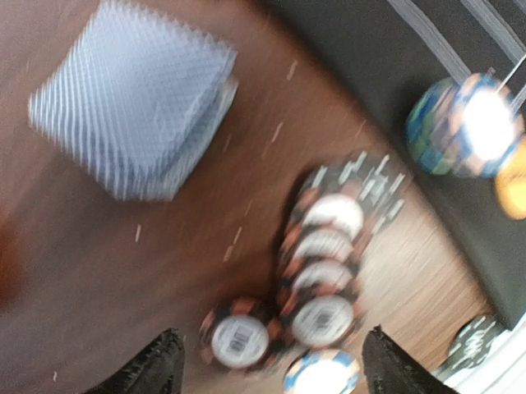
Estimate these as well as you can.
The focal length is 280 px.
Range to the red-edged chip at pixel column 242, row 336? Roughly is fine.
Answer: 5 in
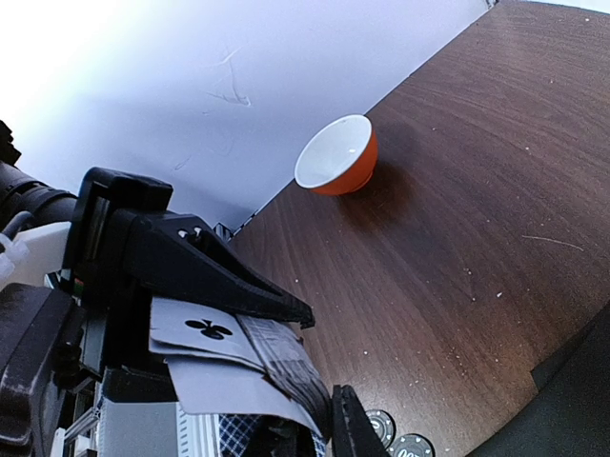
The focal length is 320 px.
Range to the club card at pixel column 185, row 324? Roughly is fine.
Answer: 4 in
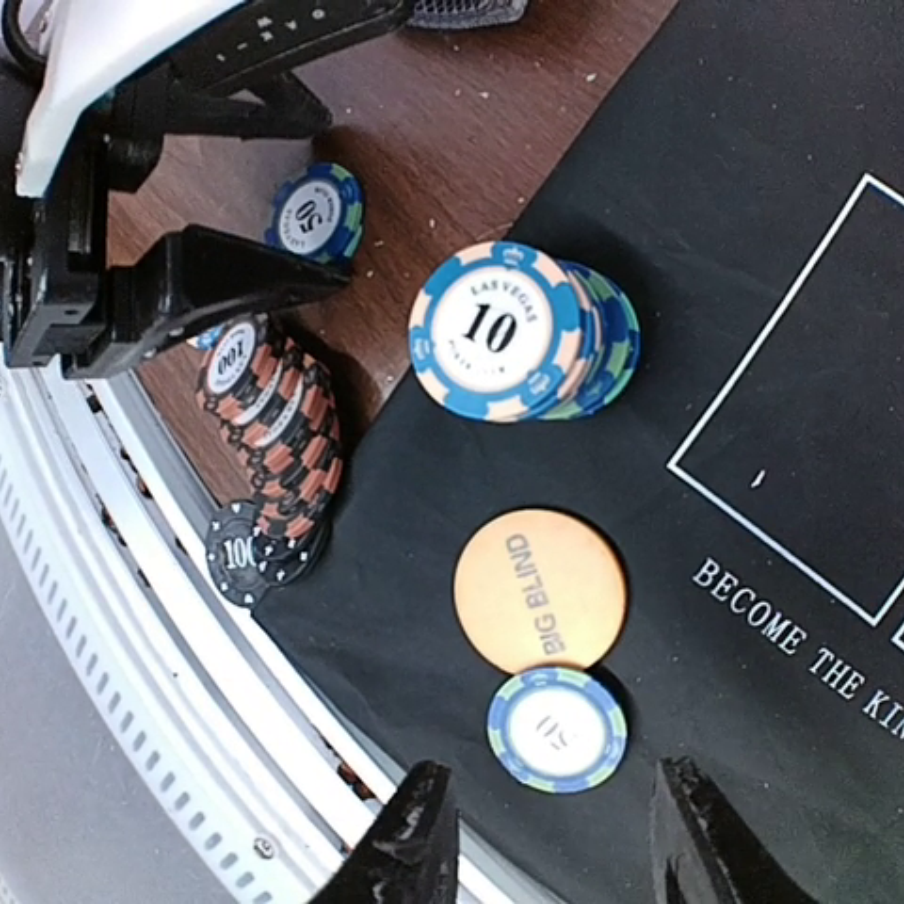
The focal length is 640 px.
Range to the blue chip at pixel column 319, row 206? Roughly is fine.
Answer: 8 in
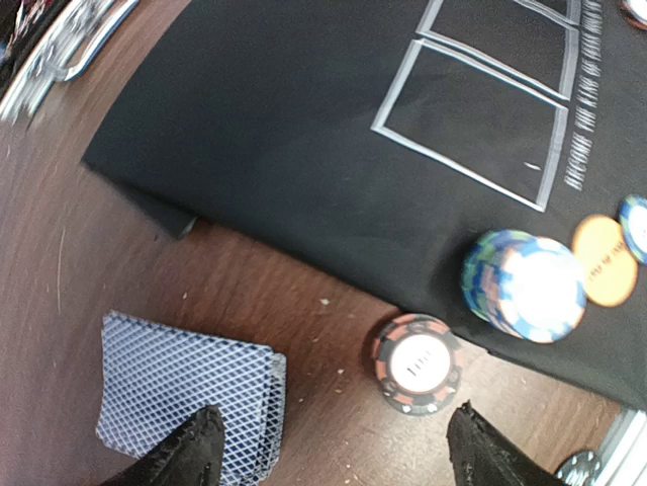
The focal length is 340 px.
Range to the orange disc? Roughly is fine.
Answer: 6 in
